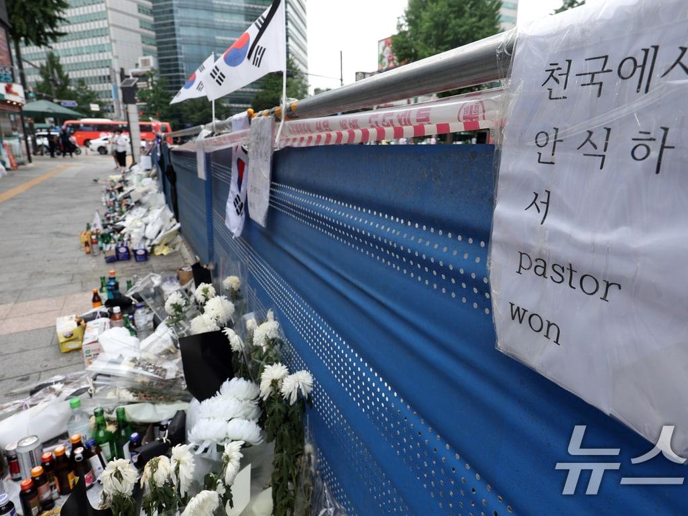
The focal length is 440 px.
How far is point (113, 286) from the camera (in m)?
4.83
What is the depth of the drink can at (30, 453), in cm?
242.2
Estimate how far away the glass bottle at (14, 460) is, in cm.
241.8
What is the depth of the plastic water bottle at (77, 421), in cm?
277.3
